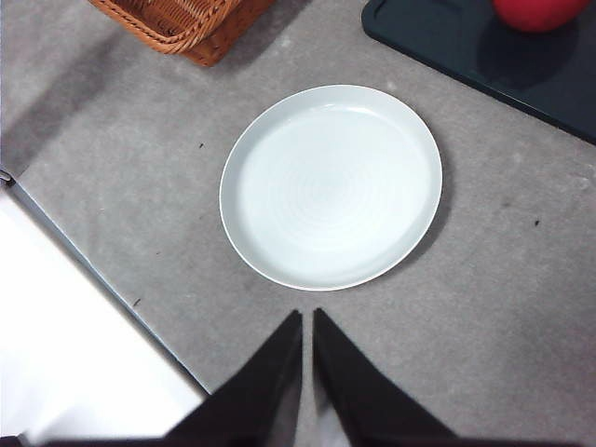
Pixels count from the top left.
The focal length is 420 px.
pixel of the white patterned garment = not in the image
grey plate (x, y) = x=331, y=186
